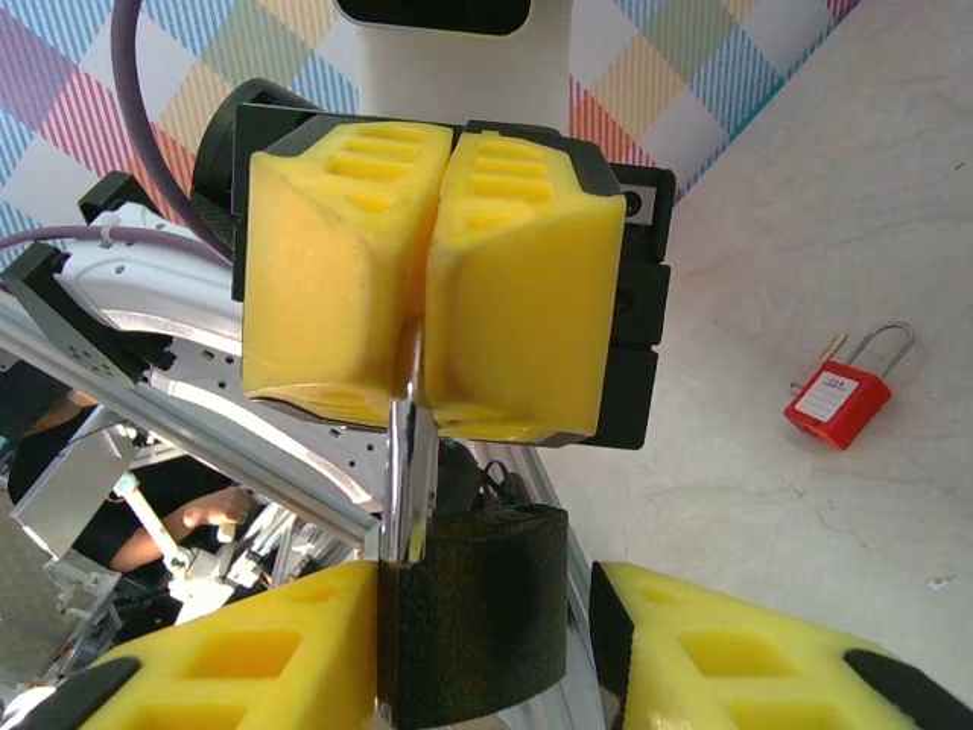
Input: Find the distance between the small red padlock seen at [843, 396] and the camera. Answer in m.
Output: 0.353 m
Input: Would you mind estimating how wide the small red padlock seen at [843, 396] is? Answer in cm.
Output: 3.6 cm
